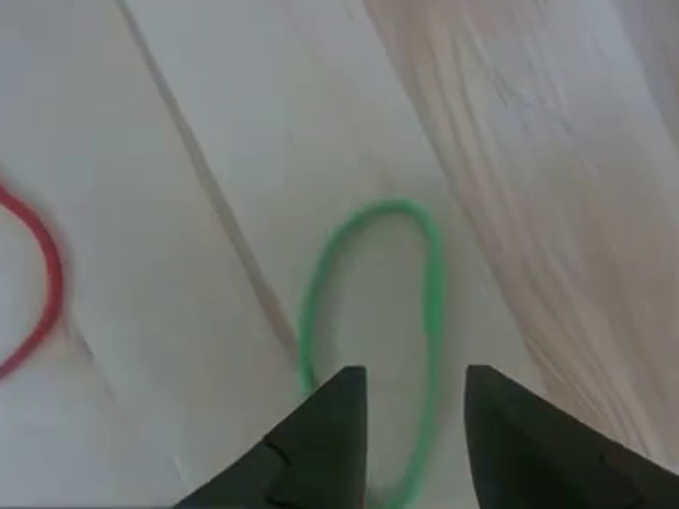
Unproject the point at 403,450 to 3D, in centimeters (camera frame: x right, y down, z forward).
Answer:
(1.4, 4.3, 13.1)

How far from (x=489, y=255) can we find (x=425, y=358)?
0.03 meters

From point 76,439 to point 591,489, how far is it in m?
0.12

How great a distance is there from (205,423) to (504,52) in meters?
0.10

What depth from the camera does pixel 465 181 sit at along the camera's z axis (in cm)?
12.4

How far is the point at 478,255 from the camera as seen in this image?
0.12 meters

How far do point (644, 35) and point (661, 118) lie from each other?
17 millimetres

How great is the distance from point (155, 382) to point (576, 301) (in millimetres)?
93

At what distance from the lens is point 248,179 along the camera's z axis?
129 mm

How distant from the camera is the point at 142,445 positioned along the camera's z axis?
0.14 metres

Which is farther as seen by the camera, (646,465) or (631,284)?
(631,284)

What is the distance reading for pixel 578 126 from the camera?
0.12 metres

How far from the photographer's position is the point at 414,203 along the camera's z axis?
4.96 inches

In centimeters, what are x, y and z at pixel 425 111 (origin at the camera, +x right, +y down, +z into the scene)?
(1.8, -2.9, 12.4)

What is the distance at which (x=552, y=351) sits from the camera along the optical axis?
0.411 ft

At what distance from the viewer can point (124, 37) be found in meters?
0.13

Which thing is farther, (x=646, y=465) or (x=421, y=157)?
(x=421, y=157)

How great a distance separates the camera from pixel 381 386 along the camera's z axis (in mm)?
130

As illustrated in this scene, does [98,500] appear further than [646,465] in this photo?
Yes

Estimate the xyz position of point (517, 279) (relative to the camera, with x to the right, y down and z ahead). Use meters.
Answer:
(0.037, 0.005, 0.125)

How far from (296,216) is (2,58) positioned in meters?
0.07
